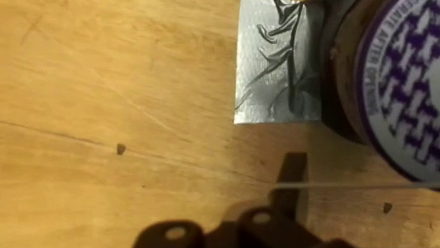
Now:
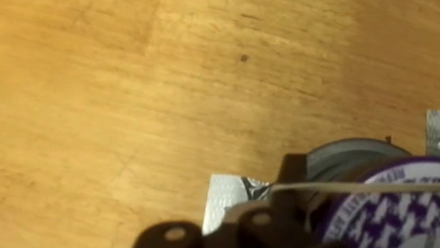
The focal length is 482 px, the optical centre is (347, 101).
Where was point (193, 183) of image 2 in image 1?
[223, 1]
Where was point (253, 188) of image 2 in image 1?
[284, 5]
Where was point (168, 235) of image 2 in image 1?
on the gripper
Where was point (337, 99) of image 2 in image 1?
out of view
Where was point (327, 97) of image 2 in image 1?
out of view
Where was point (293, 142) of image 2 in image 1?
out of view
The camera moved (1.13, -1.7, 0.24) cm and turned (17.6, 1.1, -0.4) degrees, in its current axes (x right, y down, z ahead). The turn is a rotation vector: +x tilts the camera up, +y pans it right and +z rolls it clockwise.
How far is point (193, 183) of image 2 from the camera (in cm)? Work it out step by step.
Match in image 1: (223, 1)
Lens distortion: small
Without the rotation = (223, 1) rotated by (-17.6, -1.1, 0.4) degrees = (215, 150)
Shift in y = 150 - 183 = -33 px
Pixels from centre = 150 - 101 = 49 px
Depth = (focal length * move down - pixels from centre * move ahead) / shift = (482 * (-1.7) - 49 * 0.24) / (-33) = (-819.4 - 11.76) / (-33) = -831.16 / (-33) = 25.2 cm
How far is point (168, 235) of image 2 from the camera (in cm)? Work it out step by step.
Match in image 1: it moves with the camera, so can't triangulate
Depth by eye: about 10.5 cm
